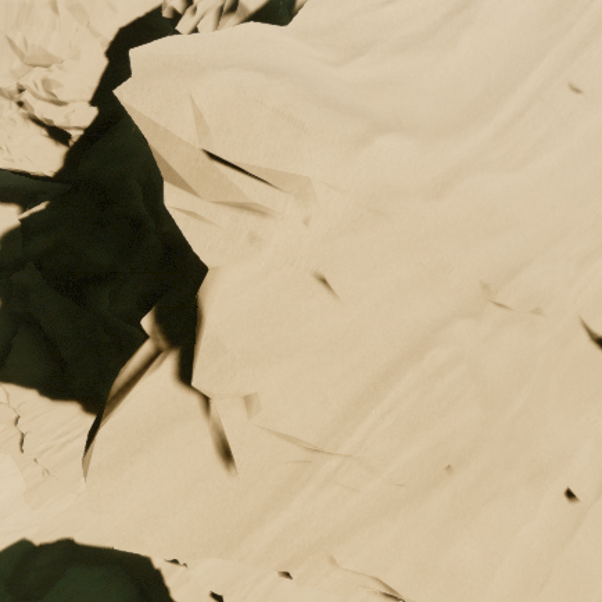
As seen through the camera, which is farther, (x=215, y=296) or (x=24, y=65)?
(x=24, y=65)

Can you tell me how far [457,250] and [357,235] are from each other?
163 centimetres

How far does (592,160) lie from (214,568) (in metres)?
18.9

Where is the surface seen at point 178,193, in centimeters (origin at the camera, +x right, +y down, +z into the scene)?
(-144, -127, 510)

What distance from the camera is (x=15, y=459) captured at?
2071cm

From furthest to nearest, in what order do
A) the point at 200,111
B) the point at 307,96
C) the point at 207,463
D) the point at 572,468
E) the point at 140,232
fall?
1. the point at 140,232
2. the point at 572,468
3. the point at 207,463
4. the point at 307,96
5. the point at 200,111

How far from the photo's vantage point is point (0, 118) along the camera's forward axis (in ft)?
66.2

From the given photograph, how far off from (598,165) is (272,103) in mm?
6513

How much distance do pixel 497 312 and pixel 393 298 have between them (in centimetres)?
217

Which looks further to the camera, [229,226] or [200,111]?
[229,226]

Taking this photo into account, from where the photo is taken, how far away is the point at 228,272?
5650 mm

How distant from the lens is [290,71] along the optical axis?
486 centimetres

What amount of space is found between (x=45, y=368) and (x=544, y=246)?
871 inches

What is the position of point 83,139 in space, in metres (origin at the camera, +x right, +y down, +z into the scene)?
(-9.94, -7.44, 19.71)

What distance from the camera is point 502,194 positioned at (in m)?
7.07

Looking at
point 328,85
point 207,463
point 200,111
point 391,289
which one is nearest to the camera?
point 200,111

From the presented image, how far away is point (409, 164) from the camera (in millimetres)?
6110

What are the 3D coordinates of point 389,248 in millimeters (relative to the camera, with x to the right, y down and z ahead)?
(1227, -746, 6155)

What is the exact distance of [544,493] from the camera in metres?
7.88

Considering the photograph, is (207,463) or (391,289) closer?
(207,463)

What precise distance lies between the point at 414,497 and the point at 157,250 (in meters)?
6.76

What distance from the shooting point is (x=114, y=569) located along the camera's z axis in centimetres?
1988

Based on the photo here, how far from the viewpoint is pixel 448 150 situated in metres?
6.52
